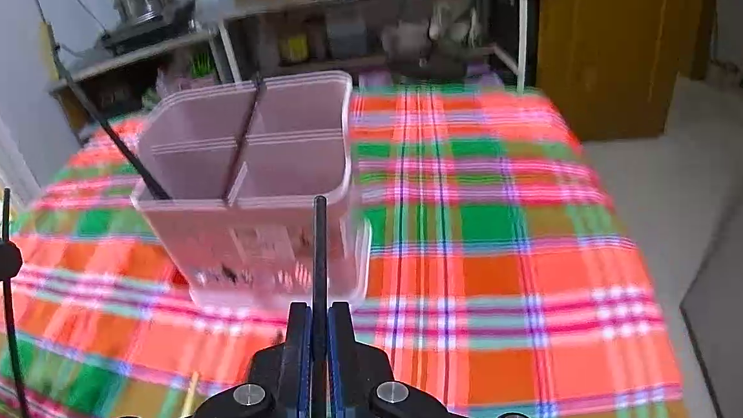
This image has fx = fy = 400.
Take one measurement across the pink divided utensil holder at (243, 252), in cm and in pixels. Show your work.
True span ~ 17.1 cm
Opposite edges: (234, 85), (263, 307)
Span in the image = sqrt((263 - 234)**2 + (307 - 85)**2) = 224 px
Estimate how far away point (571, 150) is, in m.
0.368
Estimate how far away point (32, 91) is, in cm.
116.8
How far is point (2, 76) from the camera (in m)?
1.015
